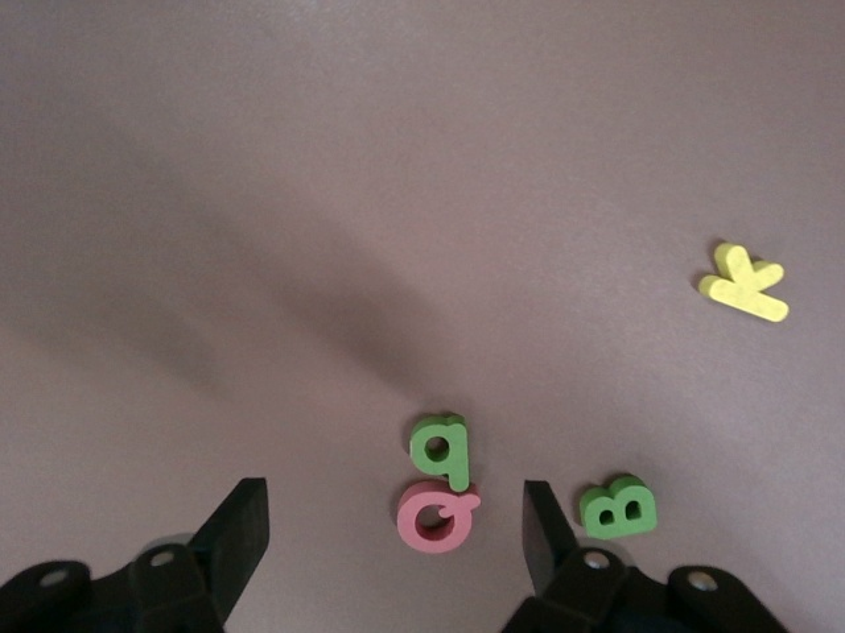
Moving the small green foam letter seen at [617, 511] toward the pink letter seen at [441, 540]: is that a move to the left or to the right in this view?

left

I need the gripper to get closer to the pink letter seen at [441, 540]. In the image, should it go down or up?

down

